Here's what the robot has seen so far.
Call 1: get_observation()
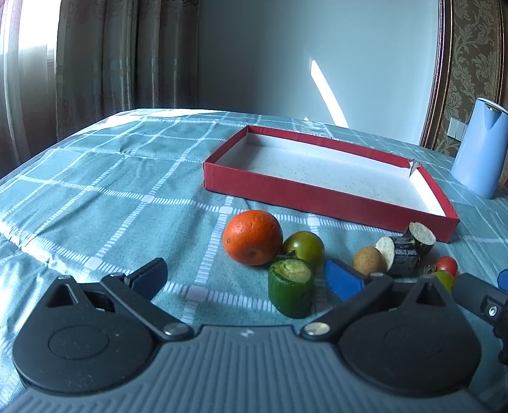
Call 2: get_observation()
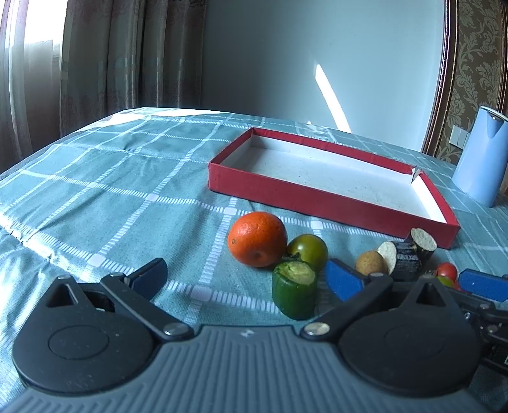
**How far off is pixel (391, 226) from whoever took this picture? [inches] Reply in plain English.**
The depth is 9.1 inches.

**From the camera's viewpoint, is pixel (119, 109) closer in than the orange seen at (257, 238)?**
No.

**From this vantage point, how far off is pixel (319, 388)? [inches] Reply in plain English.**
Pixel (319, 388) sits about 1.6 inches away.

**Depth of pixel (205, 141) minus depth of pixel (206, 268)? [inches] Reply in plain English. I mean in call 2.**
The gap is 9.0 inches.

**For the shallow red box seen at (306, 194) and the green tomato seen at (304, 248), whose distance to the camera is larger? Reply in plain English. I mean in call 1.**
The shallow red box is further.

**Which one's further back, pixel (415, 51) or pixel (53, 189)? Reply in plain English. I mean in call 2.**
Looks like pixel (415, 51).

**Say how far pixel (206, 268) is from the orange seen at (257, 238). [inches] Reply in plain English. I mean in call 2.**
Just about 1.9 inches.

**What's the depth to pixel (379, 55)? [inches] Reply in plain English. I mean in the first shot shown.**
It's roughly 32.5 inches from the lens.

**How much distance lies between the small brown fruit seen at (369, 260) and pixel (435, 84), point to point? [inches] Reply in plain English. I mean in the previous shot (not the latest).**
~41.2 inches

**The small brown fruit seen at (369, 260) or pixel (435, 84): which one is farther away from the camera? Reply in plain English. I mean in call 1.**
I think pixel (435, 84).

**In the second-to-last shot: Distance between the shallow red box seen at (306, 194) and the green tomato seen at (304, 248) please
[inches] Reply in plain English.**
roughly 3.2 inches

